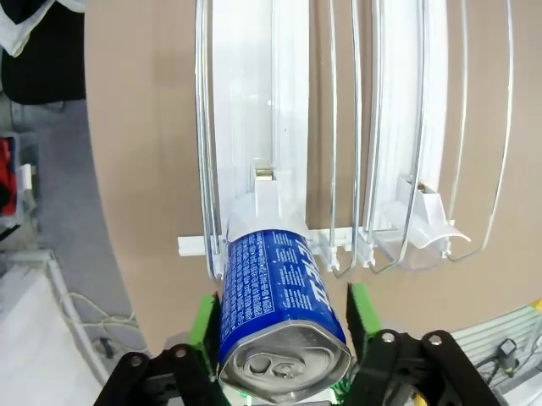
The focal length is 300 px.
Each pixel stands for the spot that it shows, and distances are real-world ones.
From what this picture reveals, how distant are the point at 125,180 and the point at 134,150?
0.02 meters

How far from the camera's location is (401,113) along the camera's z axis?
0.686 ft

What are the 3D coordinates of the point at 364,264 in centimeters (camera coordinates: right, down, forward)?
(7.2, 3.8, 24.2)

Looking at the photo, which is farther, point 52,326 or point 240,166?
point 52,326

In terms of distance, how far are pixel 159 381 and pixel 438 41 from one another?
10.75 inches

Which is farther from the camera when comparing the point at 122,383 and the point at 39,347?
the point at 39,347

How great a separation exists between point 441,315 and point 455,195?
0.495 ft

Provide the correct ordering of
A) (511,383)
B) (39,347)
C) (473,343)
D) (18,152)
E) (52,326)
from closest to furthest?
(473,343) < (511,383) < (18,152) < (39,347) < (52,326)

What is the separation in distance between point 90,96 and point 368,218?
236mm

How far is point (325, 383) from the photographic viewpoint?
0.11 metres

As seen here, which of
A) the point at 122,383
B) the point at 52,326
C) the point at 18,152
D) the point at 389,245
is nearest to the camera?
the point at 122,383

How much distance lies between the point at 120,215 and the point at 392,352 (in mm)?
213

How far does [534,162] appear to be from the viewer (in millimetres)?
248

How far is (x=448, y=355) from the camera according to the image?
8.3cm

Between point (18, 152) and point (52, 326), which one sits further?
point (52, 326)

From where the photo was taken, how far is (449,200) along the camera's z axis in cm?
25.2

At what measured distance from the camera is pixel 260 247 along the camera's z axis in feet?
0.48

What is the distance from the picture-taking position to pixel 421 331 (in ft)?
1.04

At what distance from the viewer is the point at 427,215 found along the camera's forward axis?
20.1 cm

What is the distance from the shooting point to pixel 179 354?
0.307 feet

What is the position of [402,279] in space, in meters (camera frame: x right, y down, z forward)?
(0.124, 0.060, 0.281)

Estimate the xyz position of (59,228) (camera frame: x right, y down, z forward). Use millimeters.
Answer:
(-971, 46, 1128)

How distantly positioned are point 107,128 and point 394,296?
0.30m
